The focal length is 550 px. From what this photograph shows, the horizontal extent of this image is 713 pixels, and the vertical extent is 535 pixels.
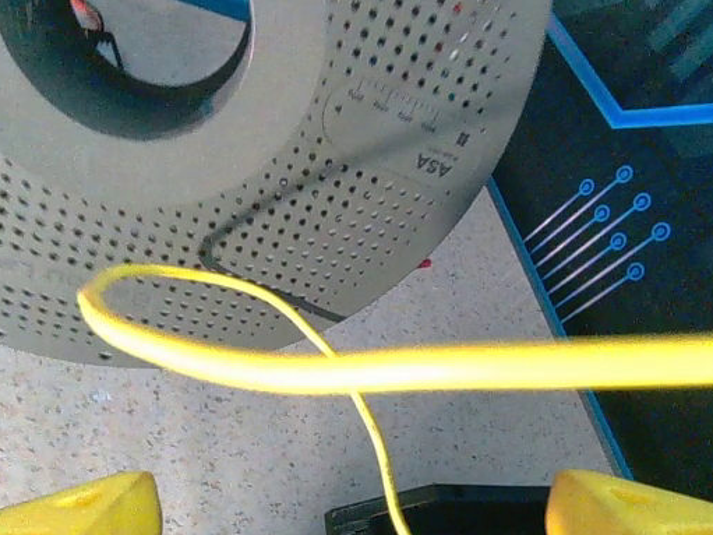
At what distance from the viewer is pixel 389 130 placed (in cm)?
14.0

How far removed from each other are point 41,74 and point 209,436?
0.252 metres

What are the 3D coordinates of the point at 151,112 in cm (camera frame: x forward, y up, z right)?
(15.5, 4.4, -5.8)

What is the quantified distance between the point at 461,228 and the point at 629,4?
0.282 m

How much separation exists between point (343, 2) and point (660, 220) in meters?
0.487

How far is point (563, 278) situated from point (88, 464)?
19.52 inches

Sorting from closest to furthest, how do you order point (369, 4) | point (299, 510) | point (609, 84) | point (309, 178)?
point (369, 4)
point (309, 178)
point (299, 510)
point (609, 84)

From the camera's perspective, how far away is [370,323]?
447 millimetres

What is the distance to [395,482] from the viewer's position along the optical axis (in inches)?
14.56

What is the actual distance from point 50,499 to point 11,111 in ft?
0.288

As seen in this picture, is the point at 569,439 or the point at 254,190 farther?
the point at 569,439

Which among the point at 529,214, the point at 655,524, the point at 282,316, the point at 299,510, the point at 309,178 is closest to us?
the point at 655,524

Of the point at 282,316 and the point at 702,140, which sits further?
the point at 702,140

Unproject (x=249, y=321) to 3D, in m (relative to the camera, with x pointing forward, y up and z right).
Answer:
(0.167, -0.017, -0.033)

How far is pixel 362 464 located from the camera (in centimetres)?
36.7

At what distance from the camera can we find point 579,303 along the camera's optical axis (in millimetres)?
579

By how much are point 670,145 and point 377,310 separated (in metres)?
0.318

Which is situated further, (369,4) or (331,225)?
(331,225)

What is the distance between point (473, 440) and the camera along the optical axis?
42.4 centimetres

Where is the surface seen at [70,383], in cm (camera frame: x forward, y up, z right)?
(31.0, -6.7, -16.7)

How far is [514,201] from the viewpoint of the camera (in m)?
0.678

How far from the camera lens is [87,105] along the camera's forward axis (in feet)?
0.454

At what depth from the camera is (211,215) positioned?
0.475ft
